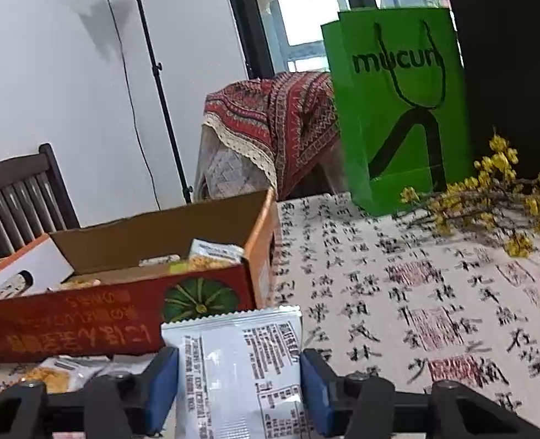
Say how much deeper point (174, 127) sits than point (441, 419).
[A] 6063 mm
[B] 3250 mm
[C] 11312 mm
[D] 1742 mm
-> [D]
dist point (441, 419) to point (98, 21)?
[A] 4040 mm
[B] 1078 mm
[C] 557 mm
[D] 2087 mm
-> [D]
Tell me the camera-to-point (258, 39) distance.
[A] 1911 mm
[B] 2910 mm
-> [A]
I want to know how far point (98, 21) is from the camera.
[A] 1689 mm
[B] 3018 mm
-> [A]
